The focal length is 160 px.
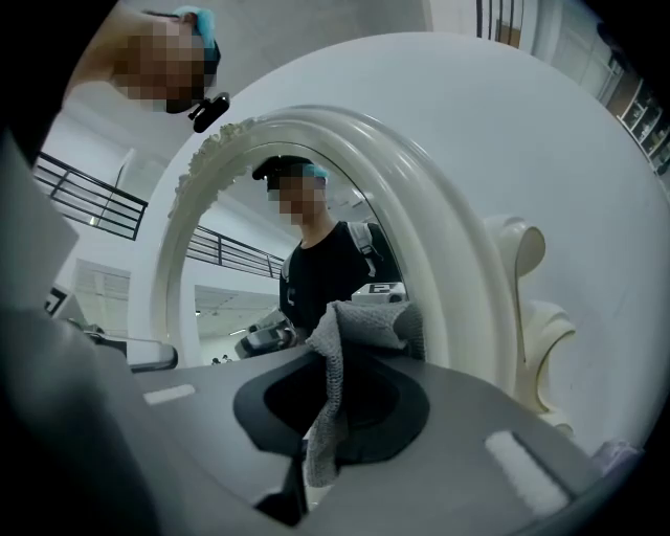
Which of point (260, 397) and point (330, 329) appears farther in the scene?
point (330, 329)

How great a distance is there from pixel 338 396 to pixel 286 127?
11.34 inches

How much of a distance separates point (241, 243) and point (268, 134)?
3.989 m

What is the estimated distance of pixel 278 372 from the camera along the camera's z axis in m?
0.065

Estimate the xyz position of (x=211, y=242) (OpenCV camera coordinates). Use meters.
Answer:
(-2.639, -0.491, 2.790)

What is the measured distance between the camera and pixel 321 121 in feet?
0.451

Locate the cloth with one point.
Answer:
(360,327)

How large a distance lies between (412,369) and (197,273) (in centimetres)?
335.5

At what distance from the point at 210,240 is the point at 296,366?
3.830 m

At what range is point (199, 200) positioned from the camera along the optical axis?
277 millimetres

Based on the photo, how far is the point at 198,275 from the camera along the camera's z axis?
7.455ft

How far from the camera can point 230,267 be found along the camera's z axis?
9.849ft

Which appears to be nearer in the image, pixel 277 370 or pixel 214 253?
pixel 277 370

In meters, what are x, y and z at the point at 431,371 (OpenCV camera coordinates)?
(0.045, 0.051, 0.062)

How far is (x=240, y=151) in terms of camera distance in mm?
232

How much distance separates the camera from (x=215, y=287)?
2.493 metres

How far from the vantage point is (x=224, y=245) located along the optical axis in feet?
10.004
